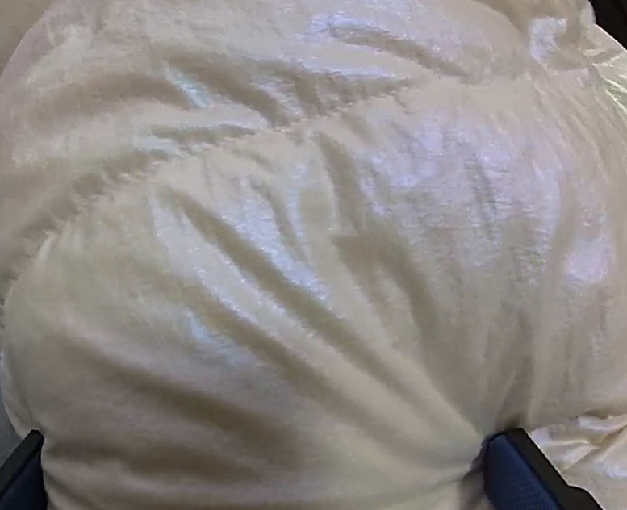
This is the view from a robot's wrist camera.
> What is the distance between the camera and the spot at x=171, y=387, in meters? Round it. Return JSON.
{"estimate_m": 0.07}
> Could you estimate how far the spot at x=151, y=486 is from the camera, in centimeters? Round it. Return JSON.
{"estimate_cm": 7}
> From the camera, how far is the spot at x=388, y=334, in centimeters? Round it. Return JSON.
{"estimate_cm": 8}
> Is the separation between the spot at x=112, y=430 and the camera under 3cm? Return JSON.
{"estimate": false}
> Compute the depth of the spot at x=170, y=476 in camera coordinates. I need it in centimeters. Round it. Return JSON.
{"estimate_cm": 7}
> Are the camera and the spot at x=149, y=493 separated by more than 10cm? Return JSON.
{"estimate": false}
